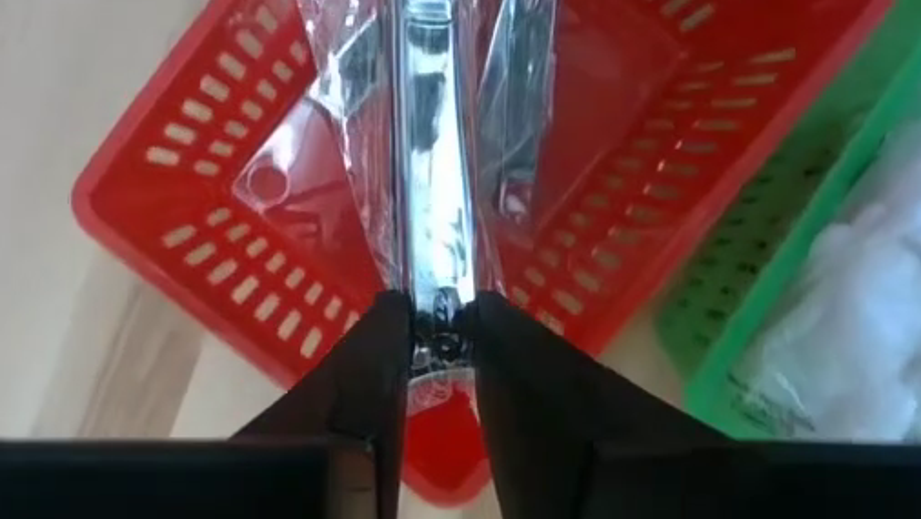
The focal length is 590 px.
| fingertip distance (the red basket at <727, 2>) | 11.7 cm |
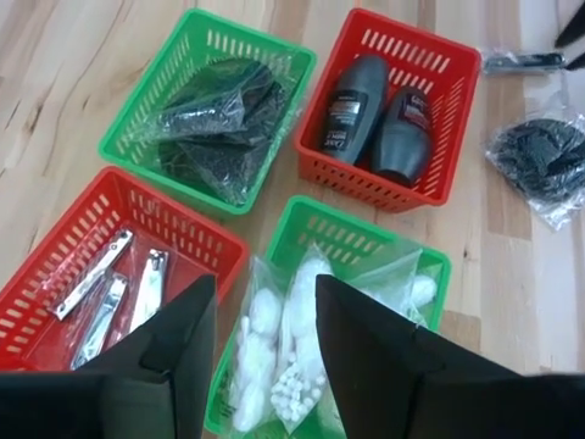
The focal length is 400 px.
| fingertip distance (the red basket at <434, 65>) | 32.1 cm |
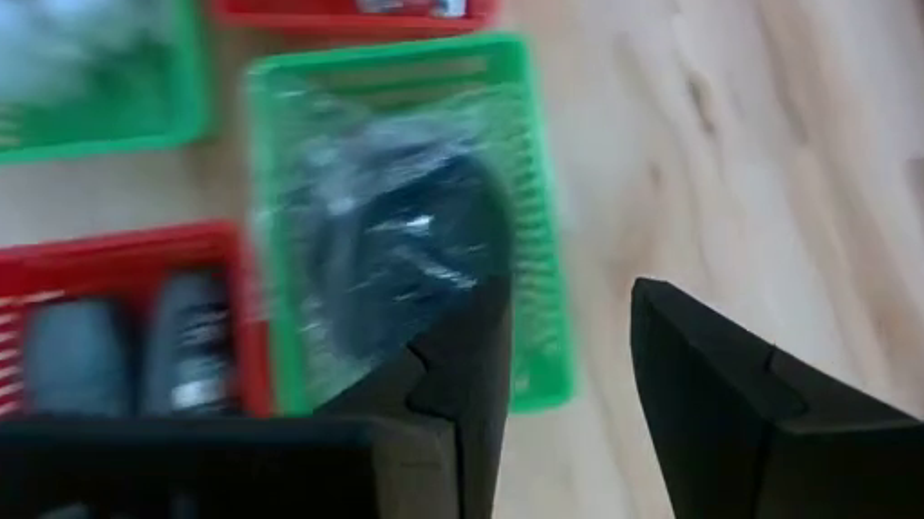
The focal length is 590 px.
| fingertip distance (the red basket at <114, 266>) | 22.3 cm |
